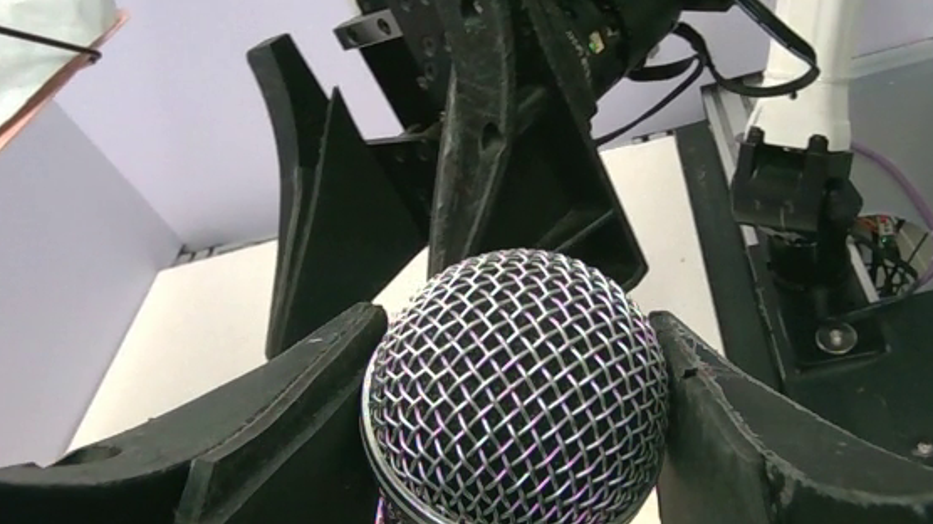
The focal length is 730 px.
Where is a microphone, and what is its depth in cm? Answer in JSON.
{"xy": [517, 373], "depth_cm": 9.9}
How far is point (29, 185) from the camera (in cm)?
80.8
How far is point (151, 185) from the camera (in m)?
0.96
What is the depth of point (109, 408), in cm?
80.3
